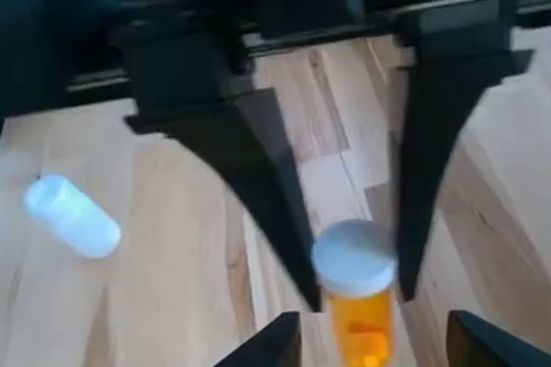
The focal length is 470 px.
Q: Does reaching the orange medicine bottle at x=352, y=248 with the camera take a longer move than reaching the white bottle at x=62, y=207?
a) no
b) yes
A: a)
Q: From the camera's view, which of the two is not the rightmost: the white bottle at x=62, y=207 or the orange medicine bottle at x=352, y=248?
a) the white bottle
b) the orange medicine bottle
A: a)
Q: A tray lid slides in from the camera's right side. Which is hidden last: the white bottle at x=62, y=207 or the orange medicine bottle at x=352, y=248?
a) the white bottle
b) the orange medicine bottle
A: a)
